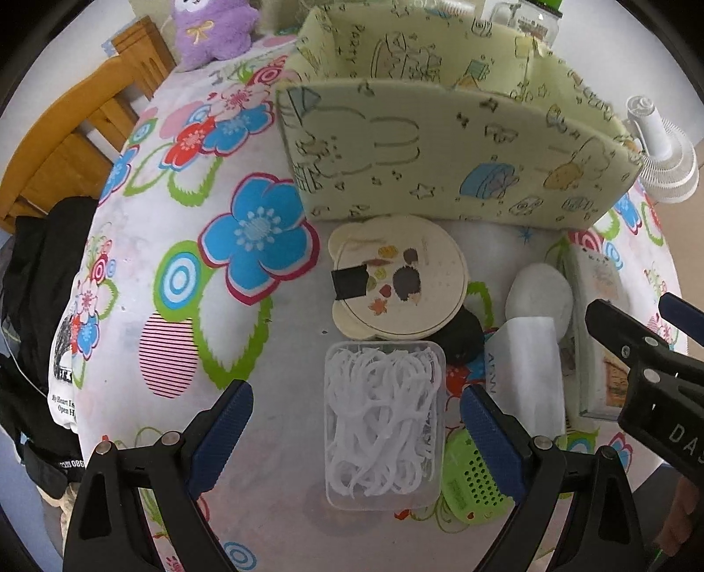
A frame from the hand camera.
(1) How far away does the point at (458,166) sit from the point where this was shot (m)?
Solution: 0.109
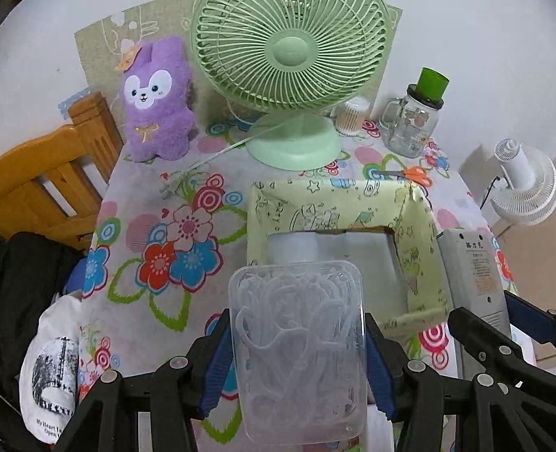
(2) How far away does the point at (307,321) sit from the point where this was shot (m)?
Solution: 0.101
